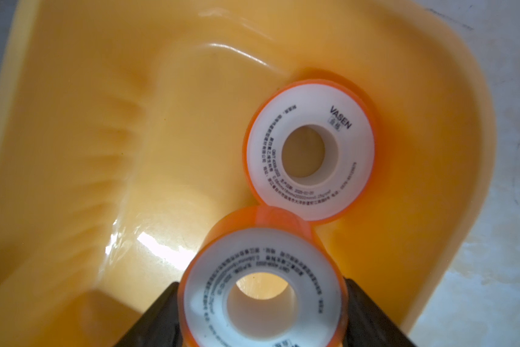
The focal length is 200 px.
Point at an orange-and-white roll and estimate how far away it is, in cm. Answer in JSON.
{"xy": [231, 341], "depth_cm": 7.5}
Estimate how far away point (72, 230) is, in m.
0.116
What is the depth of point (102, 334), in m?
0.148
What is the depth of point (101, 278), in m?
0.148
